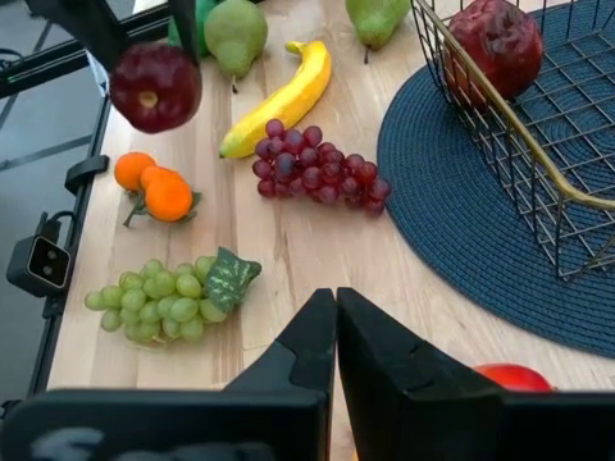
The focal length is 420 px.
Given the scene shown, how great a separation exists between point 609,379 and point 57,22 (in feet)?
1.429

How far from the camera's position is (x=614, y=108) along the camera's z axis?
35.8 cm

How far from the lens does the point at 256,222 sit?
0.392 metres

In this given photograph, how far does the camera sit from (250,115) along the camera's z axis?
43.3cm

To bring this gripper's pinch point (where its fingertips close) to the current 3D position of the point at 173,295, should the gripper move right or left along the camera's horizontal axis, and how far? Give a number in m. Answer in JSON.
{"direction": "left", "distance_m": 0.110}

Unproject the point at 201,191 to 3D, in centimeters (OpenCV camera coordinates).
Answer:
(-11.2, -4.1, 43.5)

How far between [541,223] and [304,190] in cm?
18.3

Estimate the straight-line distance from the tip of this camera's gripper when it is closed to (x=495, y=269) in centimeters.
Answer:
23.7

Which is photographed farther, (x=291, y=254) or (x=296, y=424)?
(x=291, y=254)

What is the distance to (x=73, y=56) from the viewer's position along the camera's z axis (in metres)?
0.668

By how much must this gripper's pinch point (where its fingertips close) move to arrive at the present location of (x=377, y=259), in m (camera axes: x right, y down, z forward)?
(0.050, 0.004, 0.229)

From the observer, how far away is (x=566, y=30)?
42.1cm

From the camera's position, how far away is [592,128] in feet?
1.155

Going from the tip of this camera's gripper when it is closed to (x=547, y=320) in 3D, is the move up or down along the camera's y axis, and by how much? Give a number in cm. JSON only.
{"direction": "down", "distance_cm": 4.1}

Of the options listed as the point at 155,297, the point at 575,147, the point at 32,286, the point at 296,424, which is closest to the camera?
the point at 296,424

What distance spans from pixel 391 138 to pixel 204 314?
239 millimetres

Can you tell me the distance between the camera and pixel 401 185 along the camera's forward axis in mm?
370

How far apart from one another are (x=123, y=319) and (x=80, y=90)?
8.320 feet

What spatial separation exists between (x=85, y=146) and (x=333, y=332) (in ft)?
7.555

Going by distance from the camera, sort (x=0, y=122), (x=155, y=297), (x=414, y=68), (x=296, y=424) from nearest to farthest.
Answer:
(x=296, y=424) < (x=155, y=297) < (x=414, y=68) < (x=0, y=122)

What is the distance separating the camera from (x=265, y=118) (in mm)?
427

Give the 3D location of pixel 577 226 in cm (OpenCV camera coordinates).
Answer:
(19.7, -0.3, 30.8)

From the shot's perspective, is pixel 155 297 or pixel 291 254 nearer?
pixel 155 297

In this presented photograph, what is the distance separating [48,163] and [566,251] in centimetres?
233.1

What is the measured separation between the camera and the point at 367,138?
16.35 inches

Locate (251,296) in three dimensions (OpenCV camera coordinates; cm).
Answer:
(-4.8, 5.6, 34.9)
